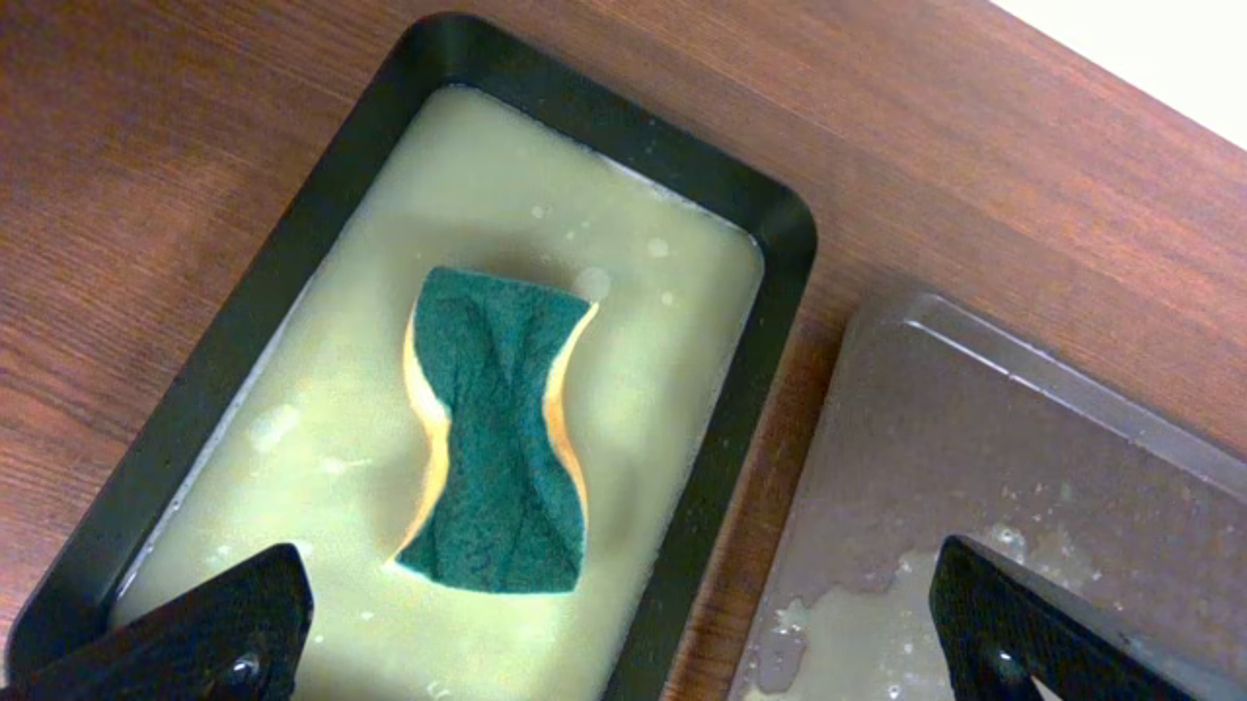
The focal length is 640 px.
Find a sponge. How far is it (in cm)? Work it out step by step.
Pixel: (495, 534)
Edge pixels: (487, 590), (502, 279)
Span in pixels = √((502 − 487)² + (590 − 279)²) = 311 px
Actual span ≈ 10.9 cm
Distance = focal length × actual span / span in pixels = 640 × 10.9 / 311 = 22.4 cm
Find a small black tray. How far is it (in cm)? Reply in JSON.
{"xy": [453, 51], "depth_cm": 26.9}
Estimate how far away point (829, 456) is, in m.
0.296
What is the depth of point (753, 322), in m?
0.289
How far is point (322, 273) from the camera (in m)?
0.251
